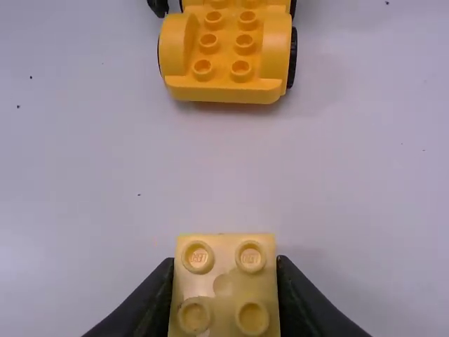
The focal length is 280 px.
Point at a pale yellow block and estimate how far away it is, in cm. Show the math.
Position in the image: (225, 283)
Edges: (173, 285), (276, 285)
Apparent size = 276 − 173 = 103 px
True size ≈ 3.1 cm
Depth = focal length × true size ÷ apparent size = 280 × 3.1 ÷ 103 = 8.4 cm
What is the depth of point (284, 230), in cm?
10.7
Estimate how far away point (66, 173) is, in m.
0.127
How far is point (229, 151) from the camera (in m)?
0.124
